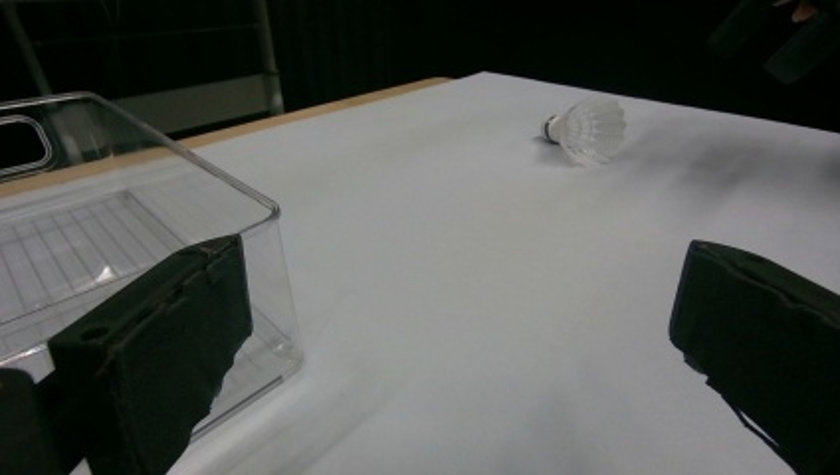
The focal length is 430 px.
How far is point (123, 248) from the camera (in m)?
0.265
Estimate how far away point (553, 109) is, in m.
0.540
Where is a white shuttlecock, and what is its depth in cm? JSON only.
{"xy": [587, 131], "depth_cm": 39.9}
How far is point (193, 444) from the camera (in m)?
0.158
